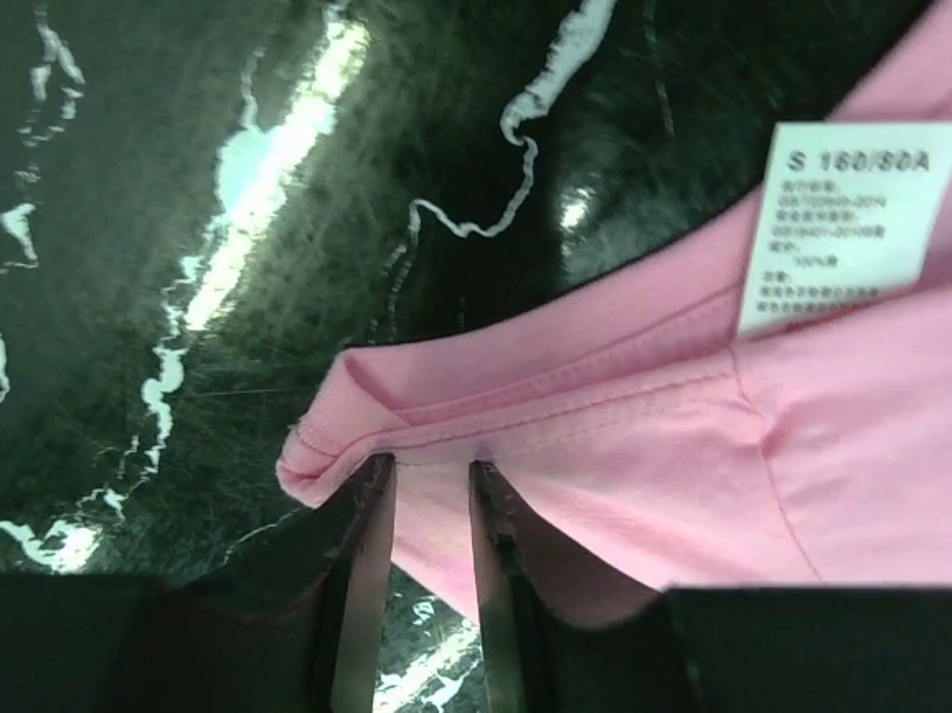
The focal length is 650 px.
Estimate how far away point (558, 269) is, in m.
0.13
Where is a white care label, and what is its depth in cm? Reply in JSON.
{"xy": [853, 190], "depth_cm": 11.1}
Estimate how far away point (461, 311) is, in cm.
13.5
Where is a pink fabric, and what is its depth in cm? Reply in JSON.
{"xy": [794, 456], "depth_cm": 13.6}
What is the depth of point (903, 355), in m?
0.12
